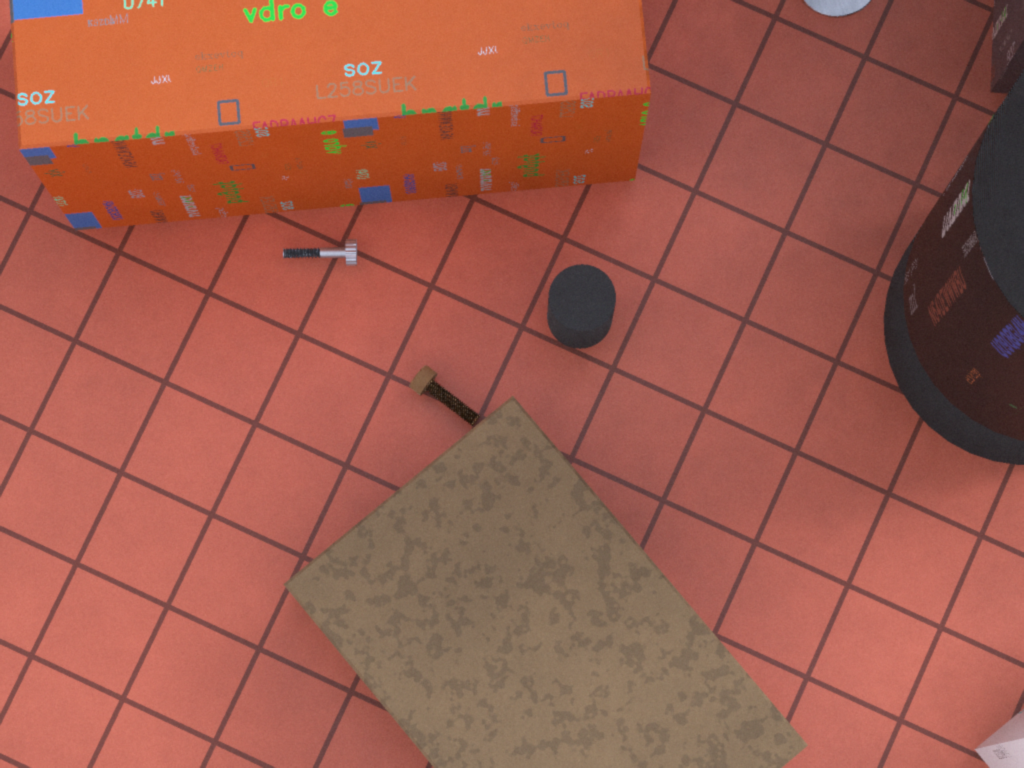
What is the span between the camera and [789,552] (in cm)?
75.7

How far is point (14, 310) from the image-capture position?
0.768 metres

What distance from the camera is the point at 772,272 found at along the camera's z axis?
0.770 meters

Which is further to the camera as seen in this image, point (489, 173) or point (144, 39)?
point (489, 173)

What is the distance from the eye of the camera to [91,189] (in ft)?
2.387

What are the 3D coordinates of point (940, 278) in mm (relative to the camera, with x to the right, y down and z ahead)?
(102, -25, 669)

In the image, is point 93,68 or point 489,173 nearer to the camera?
point 93,68

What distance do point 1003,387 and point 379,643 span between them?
0.170 m

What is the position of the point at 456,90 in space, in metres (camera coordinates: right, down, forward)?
(-0.013, -0.071, 0.684)

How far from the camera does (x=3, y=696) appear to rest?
75.1 cm

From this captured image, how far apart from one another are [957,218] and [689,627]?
13.8cm

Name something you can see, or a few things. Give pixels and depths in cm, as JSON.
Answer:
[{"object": "bolt", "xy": [441, 394], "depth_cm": 75.9}]

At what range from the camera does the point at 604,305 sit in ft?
2.430

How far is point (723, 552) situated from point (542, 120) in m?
0.134

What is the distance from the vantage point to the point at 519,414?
727 mm

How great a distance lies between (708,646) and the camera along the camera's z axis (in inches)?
28.26

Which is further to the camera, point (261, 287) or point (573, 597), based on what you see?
point (261, 287)

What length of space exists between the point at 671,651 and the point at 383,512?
0.082 m
